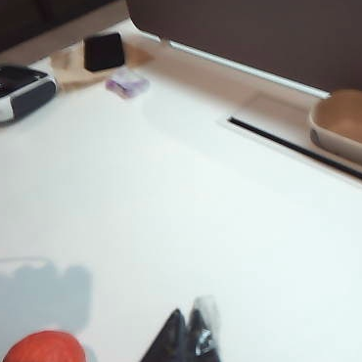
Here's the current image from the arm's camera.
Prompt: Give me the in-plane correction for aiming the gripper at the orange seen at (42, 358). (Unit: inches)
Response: Correction is 6.2 inches to the left and 10.8 inches down.

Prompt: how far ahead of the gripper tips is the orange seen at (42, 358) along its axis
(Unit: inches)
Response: 6.5 inches along the approach axis.

